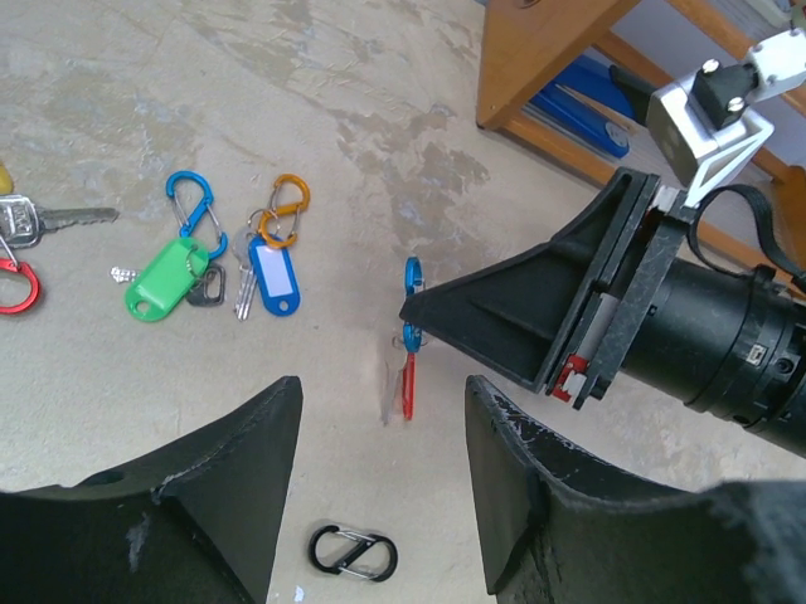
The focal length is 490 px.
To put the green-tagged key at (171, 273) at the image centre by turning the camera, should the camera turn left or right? left
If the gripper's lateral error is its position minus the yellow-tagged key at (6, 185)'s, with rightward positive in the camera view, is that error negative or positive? positive
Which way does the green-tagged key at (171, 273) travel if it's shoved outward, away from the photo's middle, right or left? left
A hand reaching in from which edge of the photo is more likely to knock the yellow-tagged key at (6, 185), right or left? left
